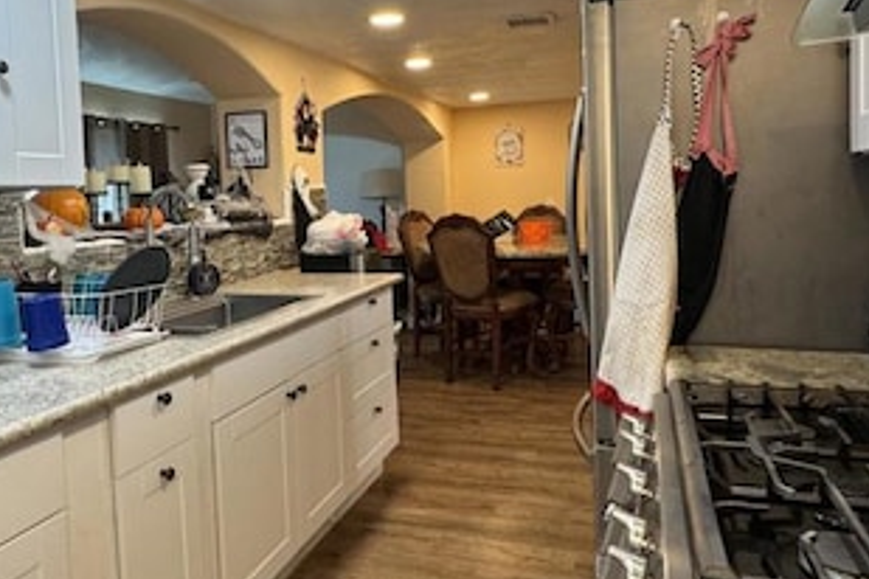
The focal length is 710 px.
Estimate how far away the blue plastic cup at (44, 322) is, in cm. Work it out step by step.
Endpoints: (42, 290), (42, 353)
Physical size ≈ 15.6 cm
Apparent size = 353 - 290 = 63 px
Distance from the camera = focal length × physical size / apparent size = 710 × 15.6 / 63 = 175.8 cm
